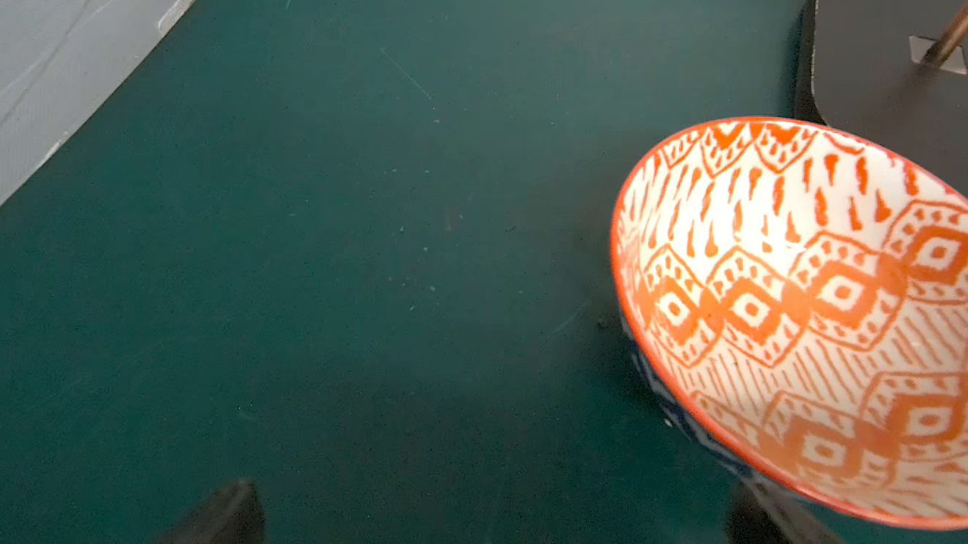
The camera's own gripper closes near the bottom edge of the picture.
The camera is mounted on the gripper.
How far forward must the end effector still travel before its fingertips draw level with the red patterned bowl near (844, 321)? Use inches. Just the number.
2.7
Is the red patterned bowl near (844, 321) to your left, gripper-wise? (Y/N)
N.
